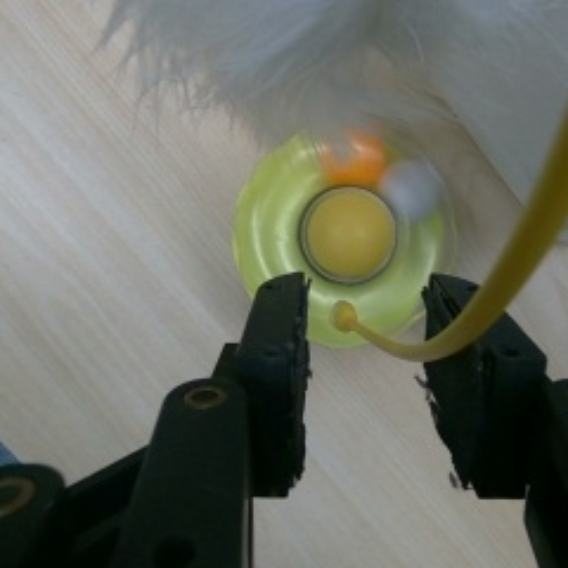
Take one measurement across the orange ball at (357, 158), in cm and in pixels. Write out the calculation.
True span ≈ 2.5 cm
Endpoints: (320, 156), (386, 161)
Span in the image = √((386 - 320)² + (161 - 156)²) = 66 px
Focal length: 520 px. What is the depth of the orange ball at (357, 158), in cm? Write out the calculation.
Depth = focal length × true span / span in the image = 520 × 2.5 / 66 = 19.7 cm
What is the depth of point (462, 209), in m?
0.250
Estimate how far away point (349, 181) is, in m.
0.190
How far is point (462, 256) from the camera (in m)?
0.253
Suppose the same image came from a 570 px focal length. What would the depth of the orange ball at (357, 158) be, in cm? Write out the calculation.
Depth = focal length × true span / span in the image = 570 × 2.5 / 66 = 21.6 cm
